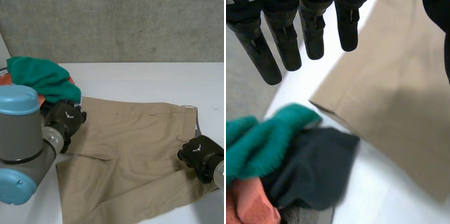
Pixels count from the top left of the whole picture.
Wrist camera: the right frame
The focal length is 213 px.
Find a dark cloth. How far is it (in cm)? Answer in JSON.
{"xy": [316, 171], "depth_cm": 24.1}
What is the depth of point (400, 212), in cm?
19.4
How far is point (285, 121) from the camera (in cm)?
28.7
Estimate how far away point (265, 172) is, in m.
0.258
